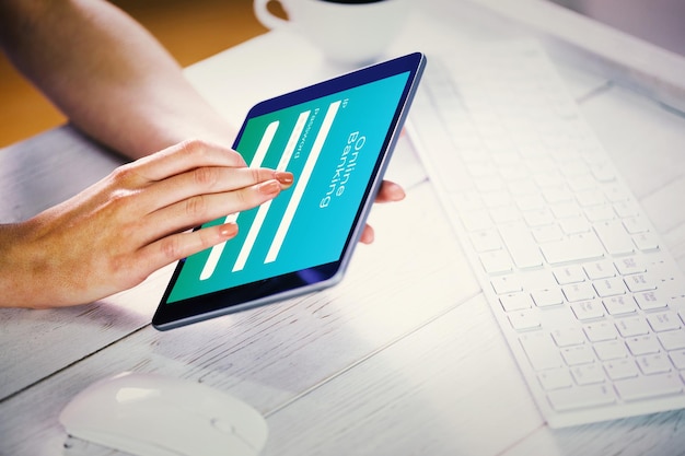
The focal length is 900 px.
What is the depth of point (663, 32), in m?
0.66
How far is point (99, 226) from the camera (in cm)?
57.9
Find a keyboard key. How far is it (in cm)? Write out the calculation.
Location: (581, 397)
Opposite edges: (549, 400), (613, 394)
Size in the image = √((613 − 549)² + (400 − 394)²) = 64 px
Real size ≈ 3.5 cm
Depth = focal length × real size / size in the image = 900 × 3.5 / 64 = 49.2 cm
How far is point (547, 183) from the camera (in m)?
0.60
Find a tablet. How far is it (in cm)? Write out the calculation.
Location: (316, 199)
Opposite edges: (170, 328), (417, 53)
Size in the image = √((417 − 170)² + (328 − 53)²) = 370 px
Real size ≈ 22.3 cm
Depth = focal length × real size / size in the image = 900 × 22.3 / 370 = 54.2 cm
